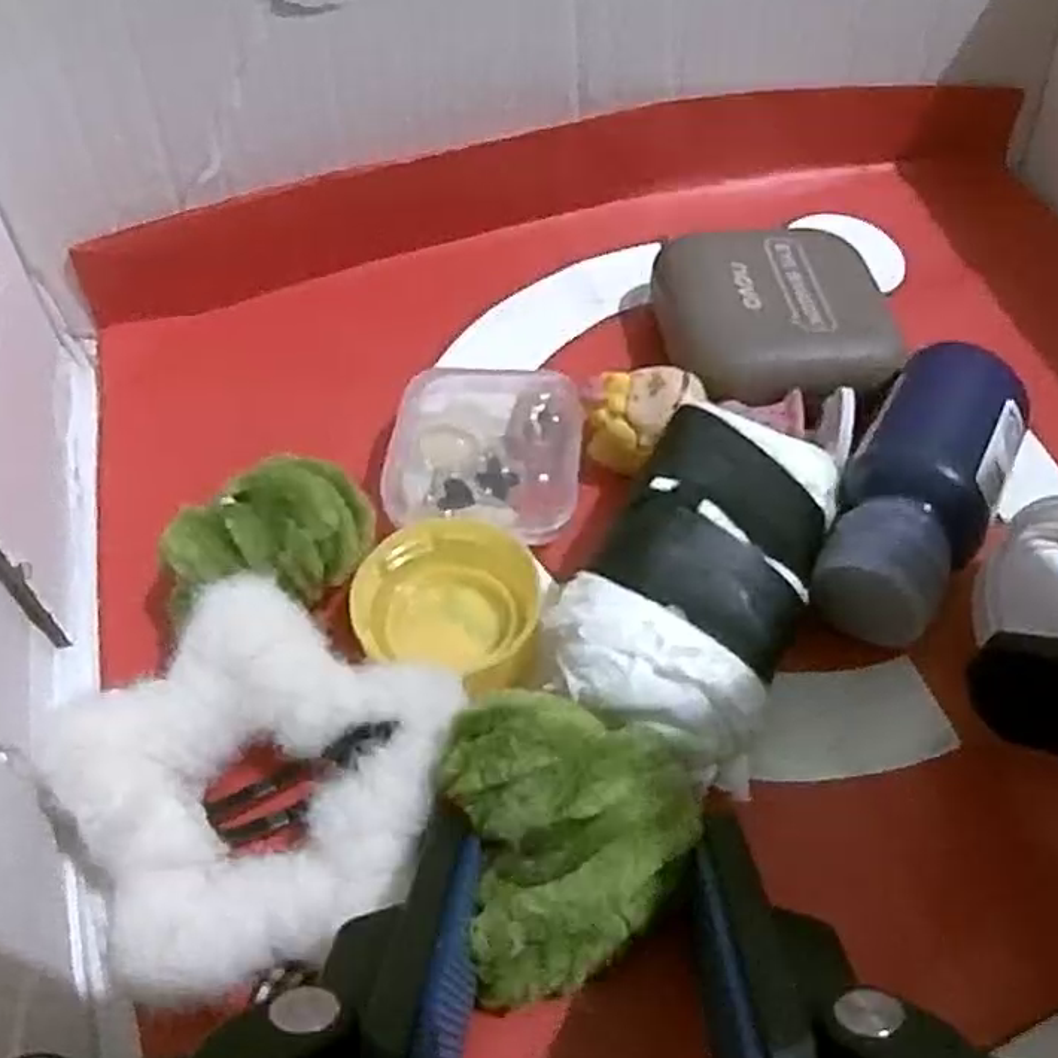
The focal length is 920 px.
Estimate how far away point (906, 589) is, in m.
0.134
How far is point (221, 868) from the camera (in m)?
0.113
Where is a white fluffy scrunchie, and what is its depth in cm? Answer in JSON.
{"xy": [227, 786], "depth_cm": 12.7}
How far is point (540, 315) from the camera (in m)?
0.193
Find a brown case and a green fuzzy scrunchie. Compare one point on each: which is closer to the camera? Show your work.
Brown case: pixel (778, 309), depth ≈ 17.2 cm
Green fuzzy scrunchie: pixel (569, 830), depth ≈ 11.0 cm
Comparison: 11.0 < 17.2
Closer to the camera: green fuzzy scrunchie
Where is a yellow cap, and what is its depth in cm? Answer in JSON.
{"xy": [443, 607], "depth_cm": 14.1}
